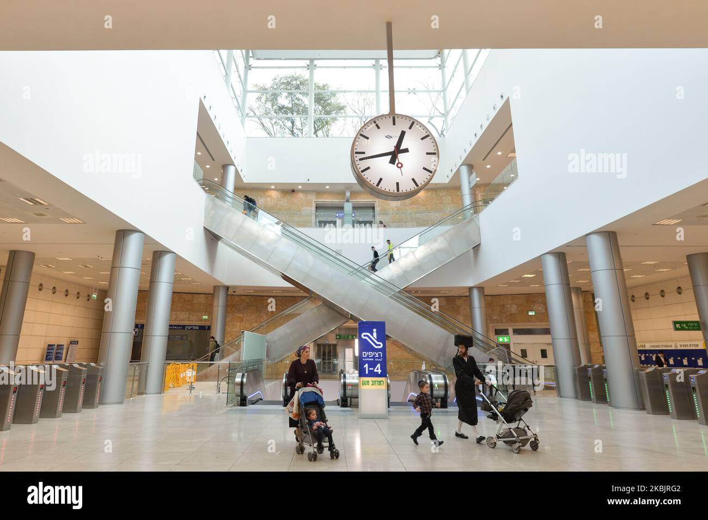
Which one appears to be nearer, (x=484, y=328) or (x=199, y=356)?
(x=484, y=328)

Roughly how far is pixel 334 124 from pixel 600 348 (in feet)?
82.1

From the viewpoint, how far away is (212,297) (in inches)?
1089

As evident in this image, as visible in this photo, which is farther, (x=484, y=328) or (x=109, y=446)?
(x=484, y=328)

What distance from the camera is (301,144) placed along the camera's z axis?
27.4 metres

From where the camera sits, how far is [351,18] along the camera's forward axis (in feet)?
14.6

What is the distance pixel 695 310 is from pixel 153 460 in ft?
84.2

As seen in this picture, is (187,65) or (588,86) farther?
(187,65)

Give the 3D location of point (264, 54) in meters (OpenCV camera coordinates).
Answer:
(-7.00, -16.11, 30.44)

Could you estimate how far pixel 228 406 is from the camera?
11.6 meters

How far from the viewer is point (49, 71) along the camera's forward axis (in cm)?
844

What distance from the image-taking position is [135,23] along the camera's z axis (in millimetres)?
4445

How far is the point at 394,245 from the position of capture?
73.7 ft

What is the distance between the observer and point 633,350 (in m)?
11.5

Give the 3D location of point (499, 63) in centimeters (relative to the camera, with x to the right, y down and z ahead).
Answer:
(693, -937, 1859)

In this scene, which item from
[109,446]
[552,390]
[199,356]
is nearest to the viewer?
[109,446]

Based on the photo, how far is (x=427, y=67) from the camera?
102 feet

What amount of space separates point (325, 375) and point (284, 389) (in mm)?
4307

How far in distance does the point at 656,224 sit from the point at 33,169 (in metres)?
16.4

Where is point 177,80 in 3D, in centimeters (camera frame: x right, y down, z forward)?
(-705, -718, 1553)

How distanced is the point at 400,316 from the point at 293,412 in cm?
977

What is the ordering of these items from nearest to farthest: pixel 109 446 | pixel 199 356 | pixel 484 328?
pixel 109 446, pixel 484 328, pixel 199 356
